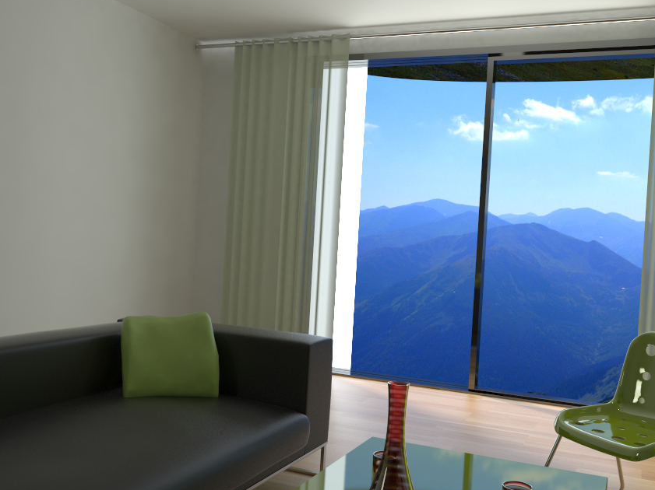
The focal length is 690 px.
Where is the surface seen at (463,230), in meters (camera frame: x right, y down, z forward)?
(2.18, -0.23, 11.01)

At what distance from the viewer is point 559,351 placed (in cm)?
1054

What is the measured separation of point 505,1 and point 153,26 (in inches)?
103

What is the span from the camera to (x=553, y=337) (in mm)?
10575

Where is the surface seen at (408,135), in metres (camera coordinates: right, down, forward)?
(1.31, -1.76, 11.10)

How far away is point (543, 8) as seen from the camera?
446 centimetres

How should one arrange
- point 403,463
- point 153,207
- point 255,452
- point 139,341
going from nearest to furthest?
point 403,463 < point 255,452 < point 139,341 < point 153,207

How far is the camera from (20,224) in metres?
4.28

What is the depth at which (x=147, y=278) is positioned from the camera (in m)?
5.37

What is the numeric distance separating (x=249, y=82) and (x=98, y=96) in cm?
125

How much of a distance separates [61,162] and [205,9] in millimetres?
1493

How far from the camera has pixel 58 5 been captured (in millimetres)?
4456

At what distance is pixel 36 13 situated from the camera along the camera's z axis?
4.31 metres

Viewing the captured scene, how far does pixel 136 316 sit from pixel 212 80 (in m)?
3.37

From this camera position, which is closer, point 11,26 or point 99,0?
point 11,26

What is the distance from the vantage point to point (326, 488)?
77.4 inches

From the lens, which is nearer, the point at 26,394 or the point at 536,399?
the point at 26,394

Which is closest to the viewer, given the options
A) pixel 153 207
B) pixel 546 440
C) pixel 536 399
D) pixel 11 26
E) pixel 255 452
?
pixel 255 452

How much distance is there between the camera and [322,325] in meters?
5.25

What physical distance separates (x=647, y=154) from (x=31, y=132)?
28.6ft

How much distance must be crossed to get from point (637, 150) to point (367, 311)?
15.6 feet

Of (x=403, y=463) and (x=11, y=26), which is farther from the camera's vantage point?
(x=11, y=26)

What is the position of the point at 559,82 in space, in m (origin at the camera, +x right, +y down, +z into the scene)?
(3.60, -2.53, 10.58)
